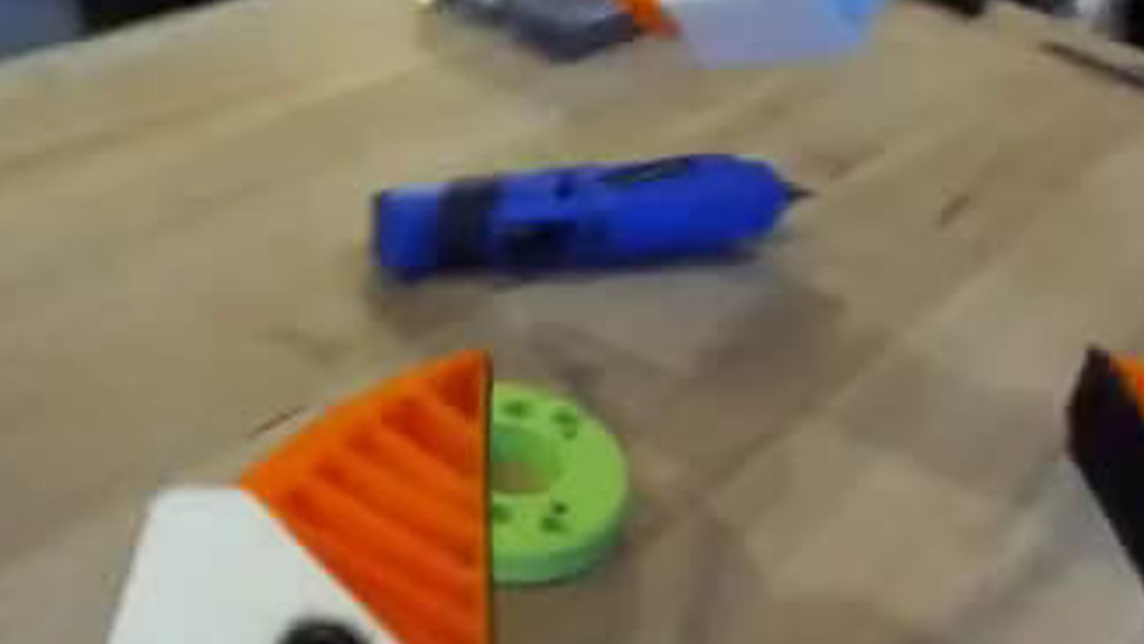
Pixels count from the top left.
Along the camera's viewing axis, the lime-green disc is 465 mm out.
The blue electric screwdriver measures 45 mm across.
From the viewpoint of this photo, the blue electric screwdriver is 587 mm away.
